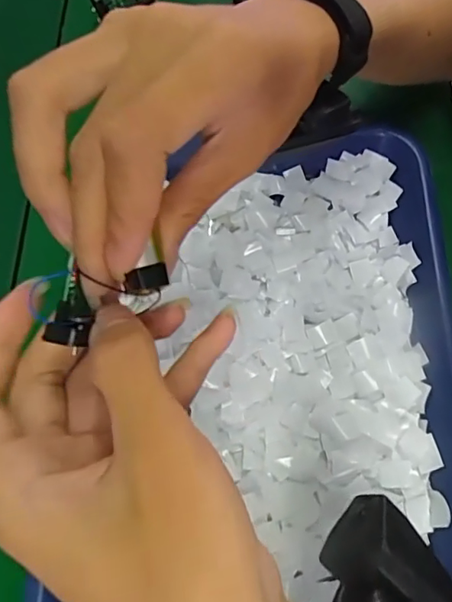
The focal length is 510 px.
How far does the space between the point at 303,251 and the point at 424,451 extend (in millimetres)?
151

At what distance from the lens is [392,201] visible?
1.193ft

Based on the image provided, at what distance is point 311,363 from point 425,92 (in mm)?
226

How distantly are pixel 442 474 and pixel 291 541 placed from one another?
0.324 ft

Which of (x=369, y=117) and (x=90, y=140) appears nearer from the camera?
(x=90, y=140)

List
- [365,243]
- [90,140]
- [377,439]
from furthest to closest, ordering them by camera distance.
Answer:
[365,243] > [377,439] > [90,140]

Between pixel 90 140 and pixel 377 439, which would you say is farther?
pixel 377 439

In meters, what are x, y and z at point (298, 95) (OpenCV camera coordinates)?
(0.030, -0.084, 0.196)

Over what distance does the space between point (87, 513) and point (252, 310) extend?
0.209 metres

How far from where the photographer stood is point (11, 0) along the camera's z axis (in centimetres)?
49.8

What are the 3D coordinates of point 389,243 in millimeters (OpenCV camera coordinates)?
(121, -42, 359)

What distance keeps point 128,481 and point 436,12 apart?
1.041 feet

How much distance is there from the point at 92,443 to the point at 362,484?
19.0 cm

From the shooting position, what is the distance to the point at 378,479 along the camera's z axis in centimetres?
32.1

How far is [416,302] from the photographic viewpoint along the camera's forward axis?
33.7cm

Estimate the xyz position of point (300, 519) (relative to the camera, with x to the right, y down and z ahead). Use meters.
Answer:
(0.047, 0.129, 0.326)

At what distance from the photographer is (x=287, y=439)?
33.4 cm

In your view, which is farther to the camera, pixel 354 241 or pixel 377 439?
pixel 354 241

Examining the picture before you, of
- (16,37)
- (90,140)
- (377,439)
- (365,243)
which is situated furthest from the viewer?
(16,37)

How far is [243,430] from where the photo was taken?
1.105 feet

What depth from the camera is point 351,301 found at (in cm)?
35.2

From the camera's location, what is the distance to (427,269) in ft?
1.108

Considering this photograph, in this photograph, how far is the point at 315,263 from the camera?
359 mm
